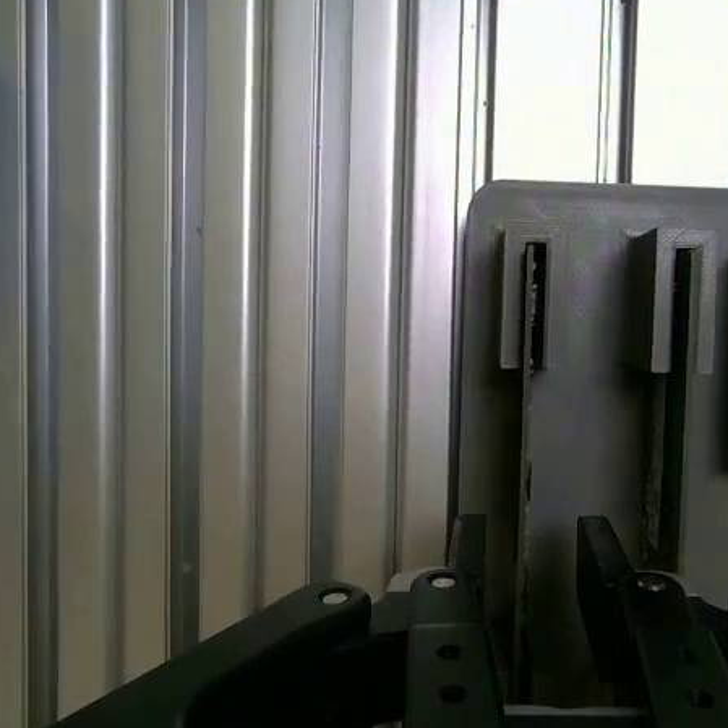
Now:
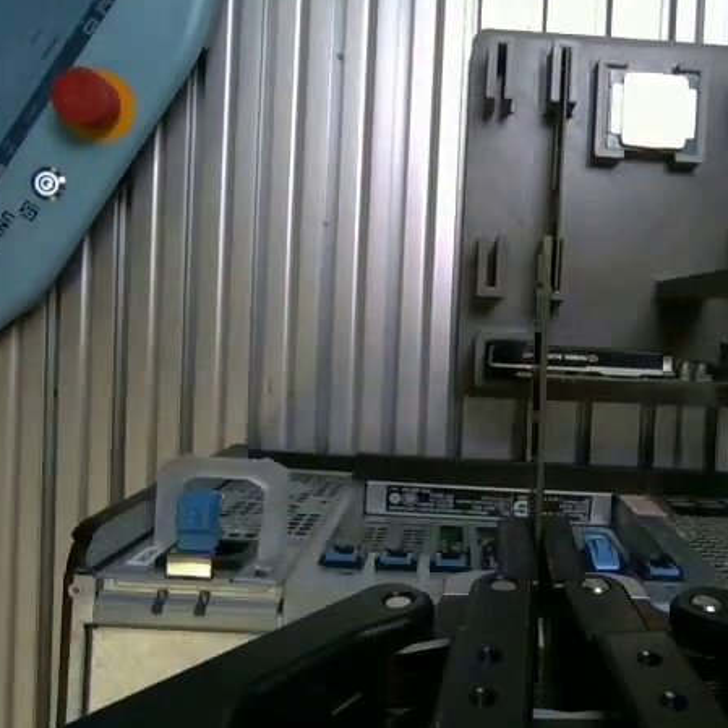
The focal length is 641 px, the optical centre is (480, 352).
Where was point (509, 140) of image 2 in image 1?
[551, 417]
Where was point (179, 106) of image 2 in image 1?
out of view
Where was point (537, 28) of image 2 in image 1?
[608, 168]
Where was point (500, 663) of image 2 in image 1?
on the gripper
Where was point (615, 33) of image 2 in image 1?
out of view
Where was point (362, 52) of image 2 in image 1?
[240, 228]
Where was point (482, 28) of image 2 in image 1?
[492, 175]
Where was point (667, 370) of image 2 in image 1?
out of view
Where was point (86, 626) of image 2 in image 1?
out of view
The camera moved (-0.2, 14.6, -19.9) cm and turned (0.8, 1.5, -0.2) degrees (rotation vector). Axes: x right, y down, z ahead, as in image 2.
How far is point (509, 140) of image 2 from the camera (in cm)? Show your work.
Match in image 1: (551, 417)
Lens distortion: small
Corrected for the turn = (551, 417) rotated by (-0.8, -1.5, 0.2) degrees = (534, 426)
Shift in y = 426 - 140 = 286 px
Pixels from centre = 426 - 352 = 74 px
Depth = (focal length × move down - pixels from centre × move ahead) / shift = (641 × 14.6 - 74 × (-19.9)) / 286 = (9358.6 - (-1472.6)) / 286 = 10831.2 / 286 = 37.9 cm
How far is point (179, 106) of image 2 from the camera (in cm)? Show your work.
Match in image 1: out of view, so can't triangulate
Depth by eye ≈ 37.3 cm
